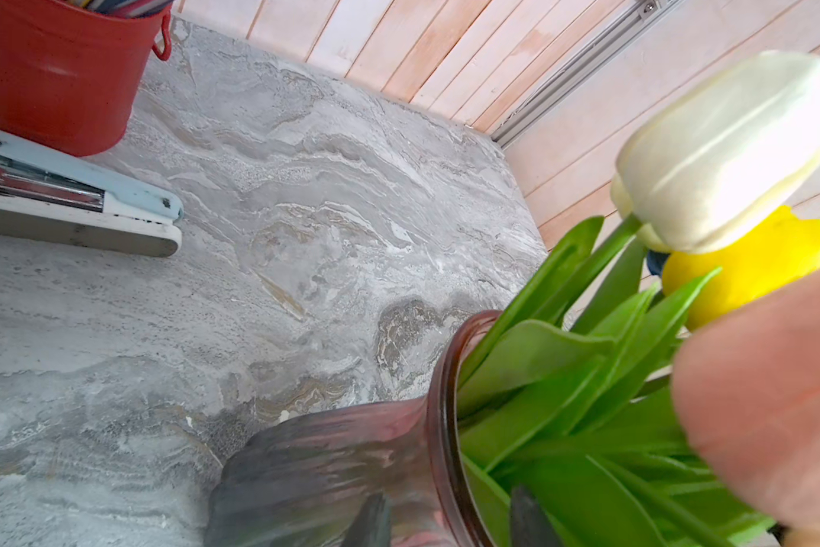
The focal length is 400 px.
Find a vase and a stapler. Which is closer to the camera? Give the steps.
Vase: pixel (298, 482), depth ≈ 19.5 cm
Stapler: pixel (42, 195), depth ≈ 22.4 cm
Compare the depths: 19.5 < 22.4
Closer: vase
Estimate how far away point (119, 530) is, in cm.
21.2
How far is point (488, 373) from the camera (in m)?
0.124
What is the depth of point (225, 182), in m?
0.342
